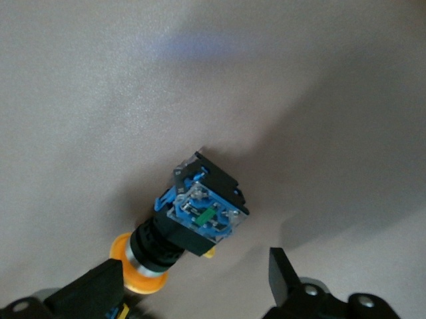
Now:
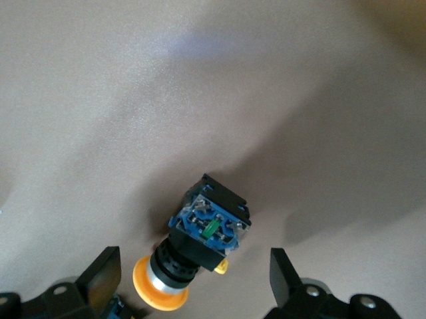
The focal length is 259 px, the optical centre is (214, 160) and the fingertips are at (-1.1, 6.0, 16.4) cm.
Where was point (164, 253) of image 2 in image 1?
[147, 237]
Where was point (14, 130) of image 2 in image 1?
out of view
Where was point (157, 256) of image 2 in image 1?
[139, 239]
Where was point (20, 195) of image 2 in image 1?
out of view
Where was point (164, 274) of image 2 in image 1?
[144, 257]
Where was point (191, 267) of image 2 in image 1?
[175, 251]
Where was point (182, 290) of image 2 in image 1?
[161, 274]
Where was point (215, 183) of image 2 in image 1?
[209, 163]
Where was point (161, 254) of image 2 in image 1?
[144, 238]
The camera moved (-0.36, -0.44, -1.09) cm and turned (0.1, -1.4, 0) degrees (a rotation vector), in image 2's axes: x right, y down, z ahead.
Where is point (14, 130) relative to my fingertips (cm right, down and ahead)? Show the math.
Match in image 1: out of view, so can't triangulate
Depth by eye ≈ 15.7 cm
Right of the camera ≈ -12.3 cm
Down from the camera ≈ -1.8 cm
Offset = (right, down, depth) - fingertips = (-12.3, -1.8, 15.7) - (-1.1, 6.0, 16.4) = (-11.2, -7.8, -0.7) cm
Is that point where the fingertips would close? no
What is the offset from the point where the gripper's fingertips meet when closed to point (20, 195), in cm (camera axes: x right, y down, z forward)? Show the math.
Match in image 1: out of view, so can't triangulate
Depth by eye ≈ 17.1 cm
Right of the camera ≈ -13.0 cm
Down from the camera ≈ 2.3 cm
Offset = (right, down, depth) - fingertips = (-13.0, 2.3, 17.1) - (-1.1, 6.0, 16.4) = (-11.9, -3.7, 0.7) cm
Is that point where the fingertips would close? no
